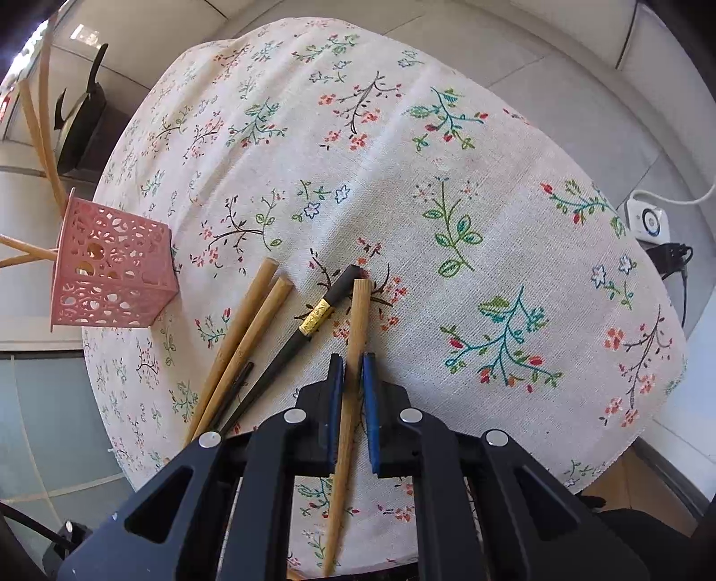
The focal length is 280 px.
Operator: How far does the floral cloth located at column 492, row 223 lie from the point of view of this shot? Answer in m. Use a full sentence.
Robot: The distance from the camera to the floral cloth located at column 492, row 223 is 0.104 metres.
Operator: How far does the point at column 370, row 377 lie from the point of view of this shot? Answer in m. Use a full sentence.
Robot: The distance from the camera to the point at column 370, row 377 is 0.100 metres.
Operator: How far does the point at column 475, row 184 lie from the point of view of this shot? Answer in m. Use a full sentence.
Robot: The distance from the camera to the point at column 475, row 184 is 0.107 metres.
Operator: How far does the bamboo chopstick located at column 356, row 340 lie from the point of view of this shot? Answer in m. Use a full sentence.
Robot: The distance from the camera to the bamboo chopstick located at column 356, row 340 is 0.120 metres.
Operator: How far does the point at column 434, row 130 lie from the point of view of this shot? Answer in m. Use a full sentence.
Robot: The distance from the camera to the point at column 434, row 130 is 0.113 metres.
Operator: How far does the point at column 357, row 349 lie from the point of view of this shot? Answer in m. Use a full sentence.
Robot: The distance from the camera to the point at column 357, row 349 is 0.120 metres.
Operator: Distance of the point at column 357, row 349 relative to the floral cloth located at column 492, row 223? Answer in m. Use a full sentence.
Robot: distance from the floral cloth located at column 492, row 223 to the point at column 357, row 349 is roughly 0.081 metres
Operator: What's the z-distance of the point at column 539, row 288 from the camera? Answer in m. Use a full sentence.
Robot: The point at column 539, row 288 sits 0.096 metres from the camera.
